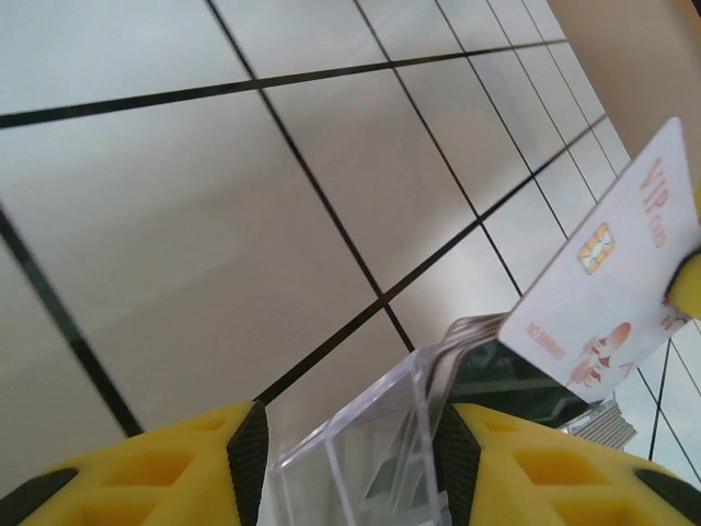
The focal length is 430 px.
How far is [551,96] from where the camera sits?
1.331 feet

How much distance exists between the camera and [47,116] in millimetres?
118

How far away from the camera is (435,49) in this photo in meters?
0.28

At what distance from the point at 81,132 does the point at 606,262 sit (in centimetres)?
14.0

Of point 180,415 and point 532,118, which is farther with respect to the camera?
point 532,118

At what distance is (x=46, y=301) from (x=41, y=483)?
0.187 ft

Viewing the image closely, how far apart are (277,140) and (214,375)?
0.09 m

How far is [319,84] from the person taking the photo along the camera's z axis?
195 mm

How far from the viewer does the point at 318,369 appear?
0.483 ft

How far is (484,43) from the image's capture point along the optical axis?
0.34 meters

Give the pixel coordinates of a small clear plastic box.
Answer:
(378, 438)

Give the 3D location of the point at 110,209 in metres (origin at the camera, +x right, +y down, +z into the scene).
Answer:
(-0.067, -0.016, 0.121)

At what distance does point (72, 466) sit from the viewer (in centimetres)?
6.6

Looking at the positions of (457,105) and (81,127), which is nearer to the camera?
(81,127)

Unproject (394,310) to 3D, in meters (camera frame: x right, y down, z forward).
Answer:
(0.019, 0.019, 0.180)

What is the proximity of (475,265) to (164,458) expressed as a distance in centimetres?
18.8

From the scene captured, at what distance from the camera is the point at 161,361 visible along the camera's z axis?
117 mm

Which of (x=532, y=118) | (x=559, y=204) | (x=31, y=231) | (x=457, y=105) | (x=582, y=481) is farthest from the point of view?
(x=532, y=118)
